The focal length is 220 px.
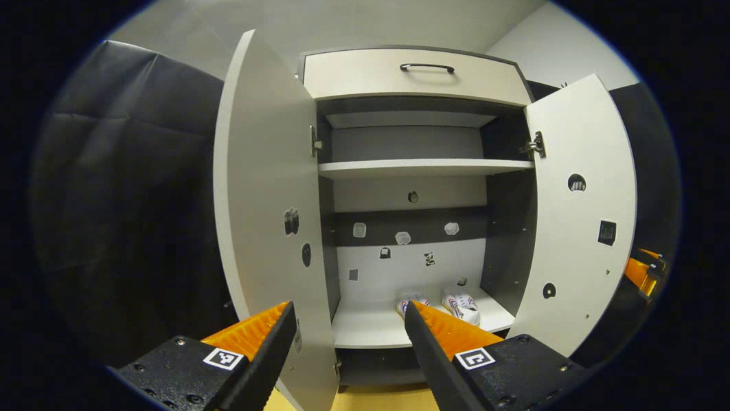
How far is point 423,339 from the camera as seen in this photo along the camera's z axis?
9.4 centimetres

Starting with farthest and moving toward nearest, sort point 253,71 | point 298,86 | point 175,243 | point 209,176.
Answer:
point 209,176 > point 175,243 > point 298,86 > point 253,71

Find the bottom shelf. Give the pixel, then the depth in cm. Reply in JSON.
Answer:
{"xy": [365, 326], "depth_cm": 50.9}

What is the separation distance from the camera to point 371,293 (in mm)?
687

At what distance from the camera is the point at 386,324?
51.3 cm

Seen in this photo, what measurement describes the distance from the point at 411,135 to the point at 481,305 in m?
0.633

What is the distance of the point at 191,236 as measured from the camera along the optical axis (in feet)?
1.678

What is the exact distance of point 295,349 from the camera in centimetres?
20.6

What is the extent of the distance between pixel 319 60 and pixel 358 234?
55.9cm

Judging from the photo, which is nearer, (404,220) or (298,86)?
(298,86)

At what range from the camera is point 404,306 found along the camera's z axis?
1.798 ft

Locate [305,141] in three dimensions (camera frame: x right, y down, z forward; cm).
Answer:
(-9.3, -11.4, 32.3)

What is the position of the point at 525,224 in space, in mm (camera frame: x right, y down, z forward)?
(406, 52, 445)

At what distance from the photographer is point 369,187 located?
662mm

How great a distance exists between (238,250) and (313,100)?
355mm

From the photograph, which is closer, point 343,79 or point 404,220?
point 343,79

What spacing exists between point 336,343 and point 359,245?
348mm

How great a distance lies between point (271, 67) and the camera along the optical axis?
0.182 metres
